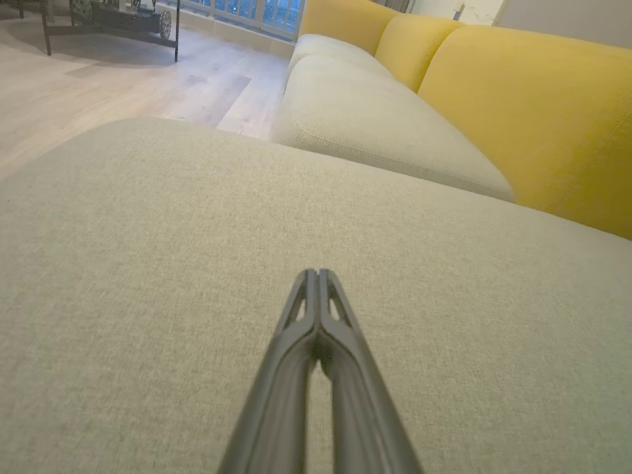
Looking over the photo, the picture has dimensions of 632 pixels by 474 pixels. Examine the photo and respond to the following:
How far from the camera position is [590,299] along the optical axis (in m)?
0.321

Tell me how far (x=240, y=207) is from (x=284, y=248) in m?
0.064

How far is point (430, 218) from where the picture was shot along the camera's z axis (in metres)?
0.368

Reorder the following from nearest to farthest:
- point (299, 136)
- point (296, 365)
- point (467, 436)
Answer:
point (296, 365) → point (467, 436) → point (299, 136)

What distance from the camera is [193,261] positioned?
0.225m

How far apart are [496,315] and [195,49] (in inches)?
118.86

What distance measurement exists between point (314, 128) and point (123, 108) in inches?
42.25

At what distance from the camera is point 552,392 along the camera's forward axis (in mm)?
219

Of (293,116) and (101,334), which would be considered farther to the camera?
(293,116)

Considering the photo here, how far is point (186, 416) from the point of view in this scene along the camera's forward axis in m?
0.153

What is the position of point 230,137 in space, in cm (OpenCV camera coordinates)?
(-11.4, -13.3, 43.8)

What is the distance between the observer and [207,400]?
0.160 meters

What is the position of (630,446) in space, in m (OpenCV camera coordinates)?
(0.222, 0.147, 0.206)

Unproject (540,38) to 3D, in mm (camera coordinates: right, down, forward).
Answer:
(648, -575, 923)

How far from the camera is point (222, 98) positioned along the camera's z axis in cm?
178.1

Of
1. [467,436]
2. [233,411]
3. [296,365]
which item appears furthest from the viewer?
[467,436]

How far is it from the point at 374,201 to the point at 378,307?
0.165 metres

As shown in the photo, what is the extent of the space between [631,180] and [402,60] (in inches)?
60.94

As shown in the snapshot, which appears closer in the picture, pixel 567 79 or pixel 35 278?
pixel 35 278

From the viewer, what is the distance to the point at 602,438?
0.672ft

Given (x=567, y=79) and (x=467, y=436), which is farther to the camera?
(x=567, y=79)

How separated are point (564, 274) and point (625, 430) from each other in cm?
17.2

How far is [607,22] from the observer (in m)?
1.029
